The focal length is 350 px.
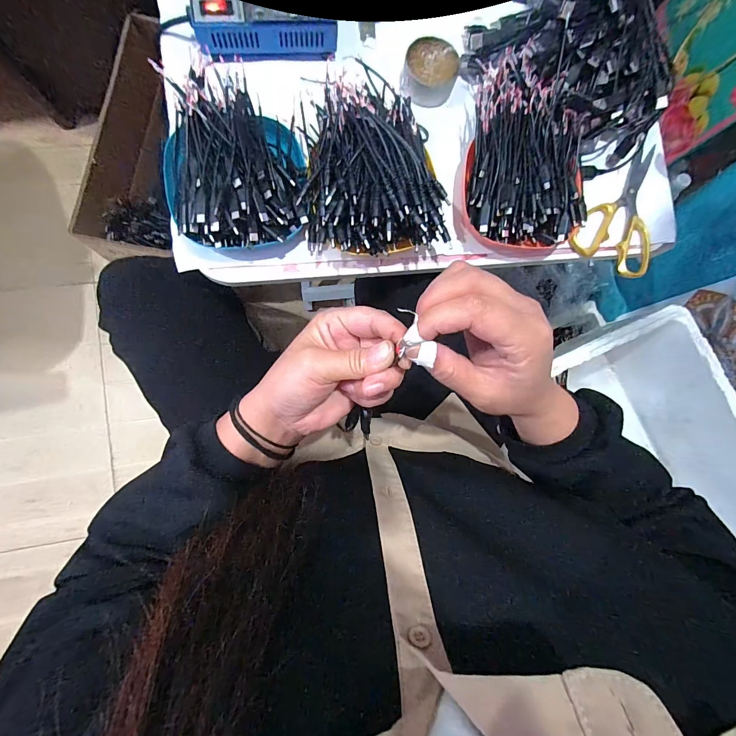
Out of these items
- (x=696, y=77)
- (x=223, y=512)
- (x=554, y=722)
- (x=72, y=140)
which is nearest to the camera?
(x=554, y=722)

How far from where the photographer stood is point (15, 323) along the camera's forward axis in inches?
34.90

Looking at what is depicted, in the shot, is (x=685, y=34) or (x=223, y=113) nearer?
(x=223, y=113)

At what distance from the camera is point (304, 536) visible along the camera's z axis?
30.8 cm

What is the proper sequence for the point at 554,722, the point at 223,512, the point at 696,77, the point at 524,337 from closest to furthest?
the point at 554,722, the point at 524,337, the point at 223,512, the point at 696,77

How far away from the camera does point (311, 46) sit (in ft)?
1.291

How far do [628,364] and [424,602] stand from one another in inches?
29.53

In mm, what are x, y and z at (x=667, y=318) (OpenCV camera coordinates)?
(487, -81, 571)

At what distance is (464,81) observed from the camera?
42.6cm

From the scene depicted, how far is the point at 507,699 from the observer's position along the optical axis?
0.438 feet

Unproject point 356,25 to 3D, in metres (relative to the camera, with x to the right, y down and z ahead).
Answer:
(-0.013, -0.406, 0.416)

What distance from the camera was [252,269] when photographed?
15.01 inches

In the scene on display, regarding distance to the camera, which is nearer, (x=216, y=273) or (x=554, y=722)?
(x=554, y=722)

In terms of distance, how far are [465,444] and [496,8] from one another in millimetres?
529

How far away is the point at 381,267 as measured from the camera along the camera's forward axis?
0.399m

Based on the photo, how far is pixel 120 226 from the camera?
2.242 ft

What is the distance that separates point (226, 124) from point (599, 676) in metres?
0.450

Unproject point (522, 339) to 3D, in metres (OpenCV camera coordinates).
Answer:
(0.086, -0.016, 0.197)

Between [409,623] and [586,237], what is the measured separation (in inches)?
17.99

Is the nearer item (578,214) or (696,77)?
(578,214)

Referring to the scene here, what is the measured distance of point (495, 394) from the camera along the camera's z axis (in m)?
0.223

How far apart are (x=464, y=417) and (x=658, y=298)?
59.5 cm

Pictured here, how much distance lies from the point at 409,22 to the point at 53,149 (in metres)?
0.883
